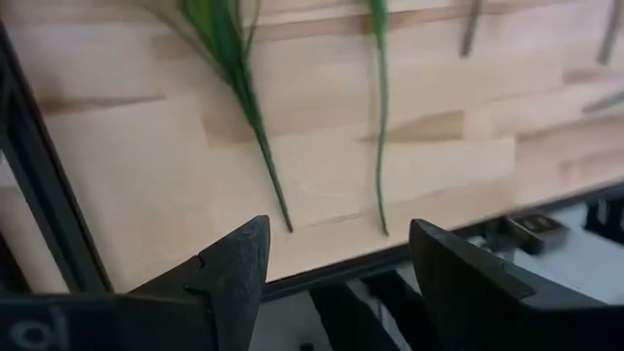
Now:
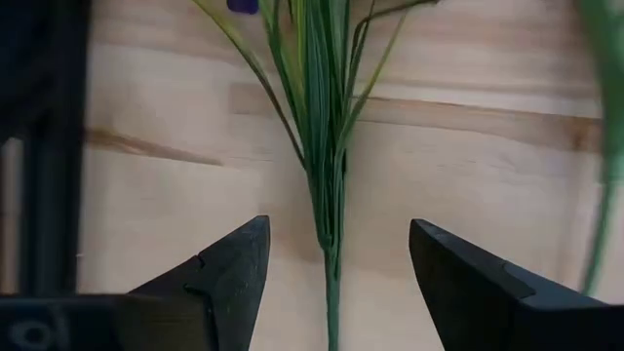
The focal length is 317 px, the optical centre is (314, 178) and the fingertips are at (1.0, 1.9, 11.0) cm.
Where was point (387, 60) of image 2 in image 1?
out of view
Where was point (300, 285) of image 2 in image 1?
[243, 158]
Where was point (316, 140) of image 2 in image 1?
[228, 55]
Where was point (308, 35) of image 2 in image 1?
out of view
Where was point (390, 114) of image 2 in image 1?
[271, 34]
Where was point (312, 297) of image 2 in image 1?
[253, 163]
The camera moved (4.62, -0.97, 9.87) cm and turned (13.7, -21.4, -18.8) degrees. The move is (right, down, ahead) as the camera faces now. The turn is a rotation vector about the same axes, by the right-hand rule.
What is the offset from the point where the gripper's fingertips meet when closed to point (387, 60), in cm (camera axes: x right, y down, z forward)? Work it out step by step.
In image 1: out of view, so can't triangulate
Depth by eye ≈ 15.0 cm
Right of the camera = (x - centre x) × depth / focal length = (387 - 314) × 15.0 / 317 = 3.5 cm
Down from the camera = (y - centre y) × depth / focal length = (60 - 178) × 15.0 / 317 = -5.6 cm
Offset = (right, down, depth) - fingertips = (3.5, -5.6, 15.0) - (1.0, 1.9, 11.0) = (2.5, -7.5, 4.0) cm
If I closed now, would that point be between the fingertips? no
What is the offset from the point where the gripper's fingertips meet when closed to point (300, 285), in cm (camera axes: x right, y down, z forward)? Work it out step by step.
In image 1: (243, 158)
Lens distortion: small
Without the rotation = (243, 158) rotated by (-13.7, 21.4, 18.8) degrees = (359, 231)
Parallax in x = 359 - 300 = 59 px
Pixels from centre = 359 - 314 = 45 px
Depth = (focal length × move right - pixels from centre × move ahead) / parallax = (317 × 4.62 - 45 × 9.87) / 59 = (1464.54 - 444.15) / 59 = 1020.39 / 59 = 17.3 cm
Right of the camera = (x - centre x) × depth / focal length = (300 - 314) × 17.3 / 317 = -0.8 cm
Down from the camera = (y - centre y) × depth / focal length = (285 - 178) × 17.3 / 317 = 5.8 cm
Offset = (right, down, depth) - fingertips = (-0.8, 5.8, 17.3) - (1.0, 1.9, 11.0) = (-1.8, 3.9, 6.3) cm
If I closed now, would that point be between the fingertips? no
